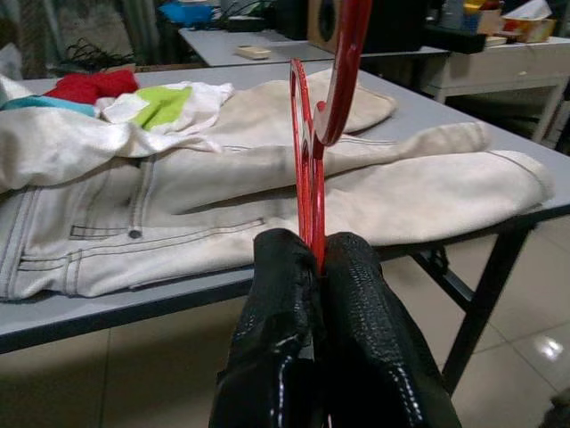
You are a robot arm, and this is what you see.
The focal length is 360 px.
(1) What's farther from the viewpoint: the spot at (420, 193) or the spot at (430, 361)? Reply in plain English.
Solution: The spot at (420, 193) is deeper.
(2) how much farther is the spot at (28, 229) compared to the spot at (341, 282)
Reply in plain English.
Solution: It's 16.0 cm farther away.
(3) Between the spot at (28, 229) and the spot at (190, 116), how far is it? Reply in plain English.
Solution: Close to 26.0 cm.
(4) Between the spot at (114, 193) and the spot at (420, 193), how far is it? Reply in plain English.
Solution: I'd say 25.3 cm.
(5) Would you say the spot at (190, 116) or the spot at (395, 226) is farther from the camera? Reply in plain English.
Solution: I think the spot at (190, 116).
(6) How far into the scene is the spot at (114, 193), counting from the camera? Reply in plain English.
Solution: About 27.2 cm.
